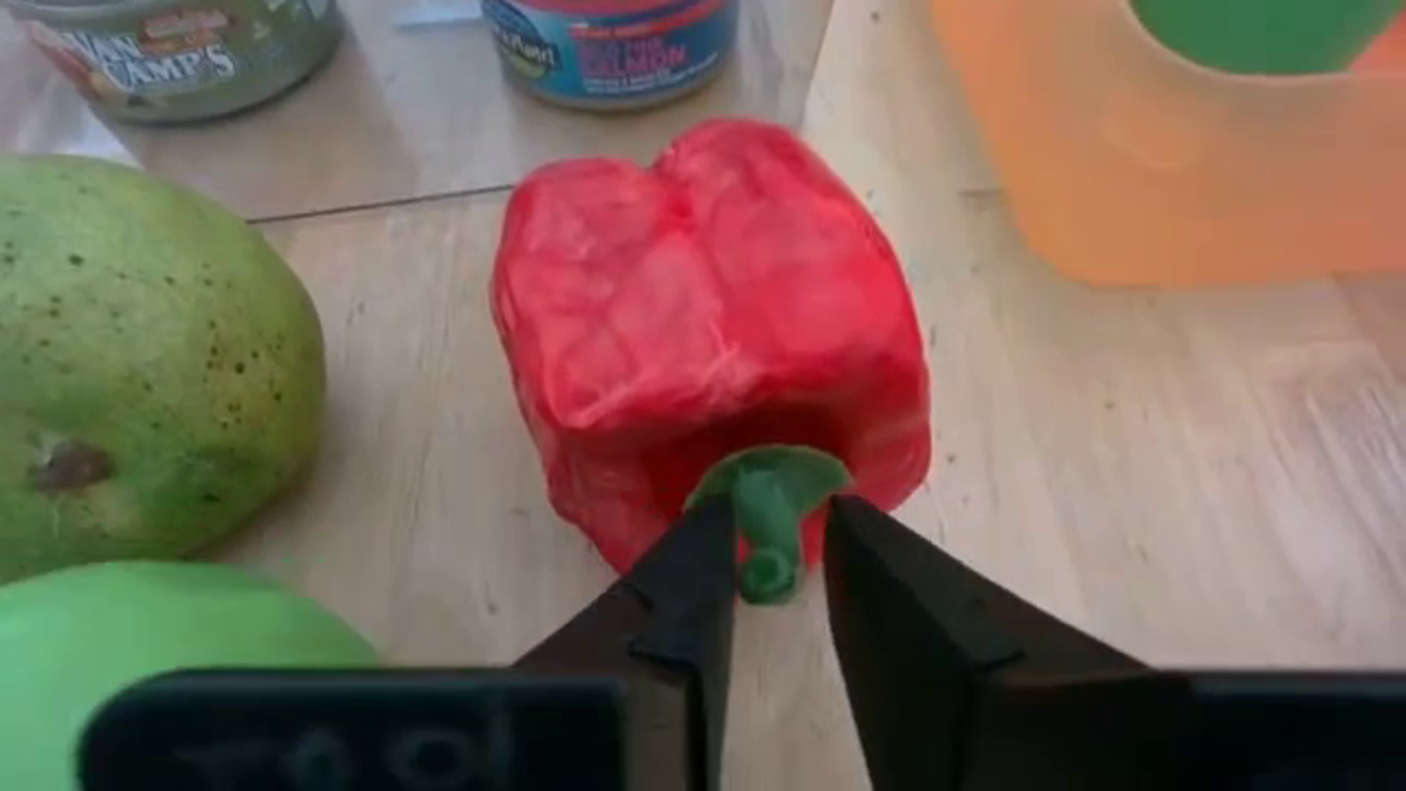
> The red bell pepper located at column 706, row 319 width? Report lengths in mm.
57 mm
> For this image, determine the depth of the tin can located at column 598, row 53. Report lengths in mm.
194 mm
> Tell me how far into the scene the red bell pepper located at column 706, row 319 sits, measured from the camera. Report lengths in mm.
97 mm
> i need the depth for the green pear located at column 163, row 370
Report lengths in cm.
11 cm
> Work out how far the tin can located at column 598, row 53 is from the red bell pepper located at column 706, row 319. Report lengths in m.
0.13 m
